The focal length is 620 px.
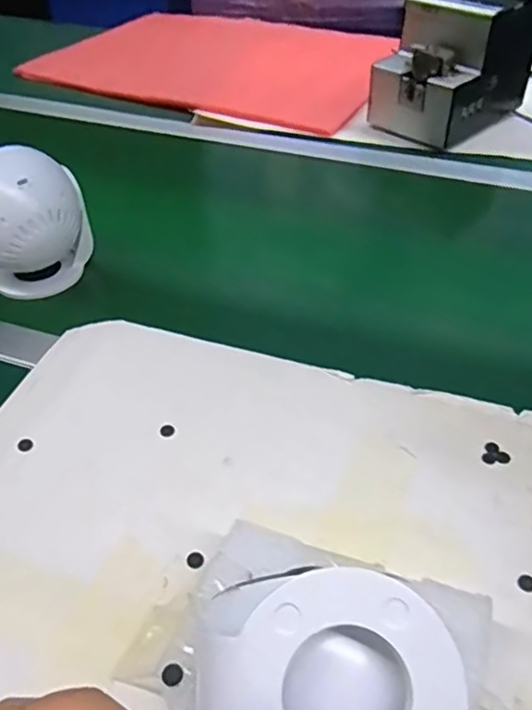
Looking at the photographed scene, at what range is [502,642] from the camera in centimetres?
34.0

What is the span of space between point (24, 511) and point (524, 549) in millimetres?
323

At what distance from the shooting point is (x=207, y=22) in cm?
118.1

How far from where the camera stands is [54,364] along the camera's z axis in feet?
1.642

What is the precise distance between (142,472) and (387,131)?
612mm

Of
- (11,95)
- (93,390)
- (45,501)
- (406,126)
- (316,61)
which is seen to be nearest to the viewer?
(45,501)

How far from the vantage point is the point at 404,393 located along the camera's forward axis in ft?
1.561

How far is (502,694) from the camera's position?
0.319 meters

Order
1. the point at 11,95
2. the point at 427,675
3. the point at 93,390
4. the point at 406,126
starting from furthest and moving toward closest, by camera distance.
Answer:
the point at 11,95, the point at 406,126, the point at 93,390, the point at 427,675

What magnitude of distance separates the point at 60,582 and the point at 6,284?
1.051 ft

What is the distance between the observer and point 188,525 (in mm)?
396

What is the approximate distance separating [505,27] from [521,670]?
2.327ft

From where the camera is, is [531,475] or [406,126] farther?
[406,126]

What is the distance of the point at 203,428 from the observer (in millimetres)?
458

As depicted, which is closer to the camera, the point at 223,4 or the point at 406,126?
the point at 406,126

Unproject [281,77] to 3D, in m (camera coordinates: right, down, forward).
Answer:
(0.024, -0.448, 1.022)

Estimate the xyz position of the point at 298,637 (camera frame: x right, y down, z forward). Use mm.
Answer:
(12, 102, 221)

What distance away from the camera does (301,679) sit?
0.230 metres

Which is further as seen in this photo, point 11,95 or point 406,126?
point 11,95

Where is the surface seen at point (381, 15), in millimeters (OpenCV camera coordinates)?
(204, -597, 1121)

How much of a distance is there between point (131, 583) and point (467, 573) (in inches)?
7.99

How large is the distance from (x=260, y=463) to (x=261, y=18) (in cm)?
101.4

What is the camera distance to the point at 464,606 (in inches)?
12.64
